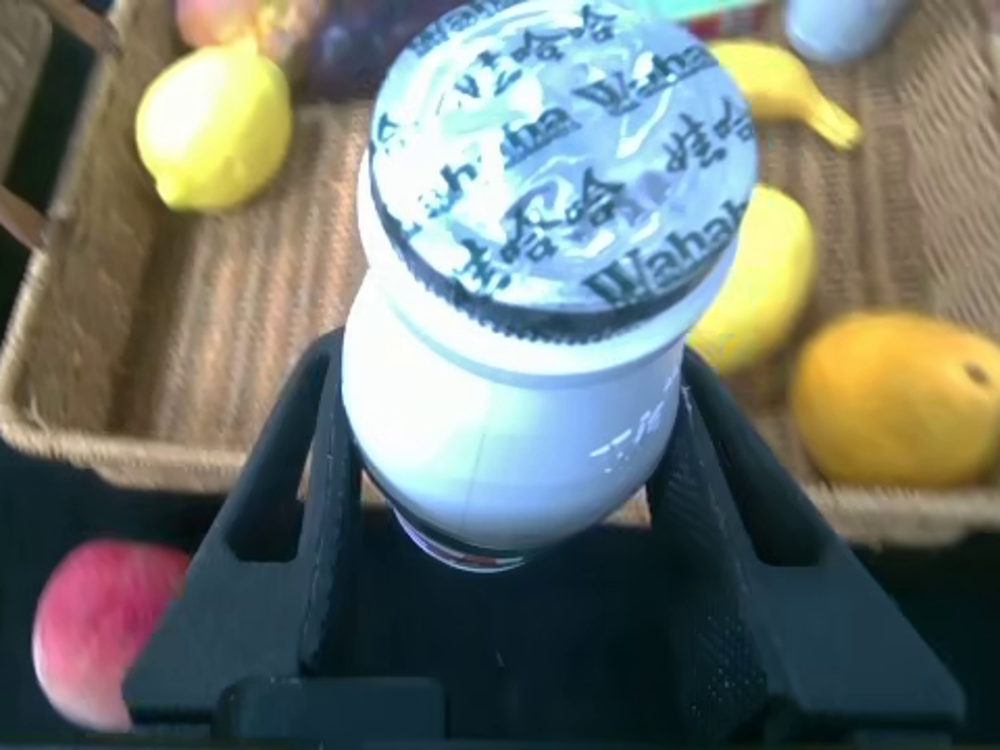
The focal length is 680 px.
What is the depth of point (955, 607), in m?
0.262
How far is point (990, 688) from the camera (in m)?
0.250
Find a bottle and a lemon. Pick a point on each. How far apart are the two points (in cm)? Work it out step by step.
Bottle: at (561, 167), depth ≈ 5.6 cm
Lemon: at (213, 111), depth ≈ 30.5 cm
Offset across the image ≈ 15.6 cm
Depth offset = 30.5 - 5.6 = 24.9 cm
Total distance = √(offset across the image² + depth offset²) = √(15.6² + 24.9²) = 29.4 cm
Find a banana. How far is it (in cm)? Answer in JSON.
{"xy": [773, 80], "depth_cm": 31.6}
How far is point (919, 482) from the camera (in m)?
0.239
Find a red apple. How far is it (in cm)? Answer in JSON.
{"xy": [115, 582], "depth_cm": 24.1}
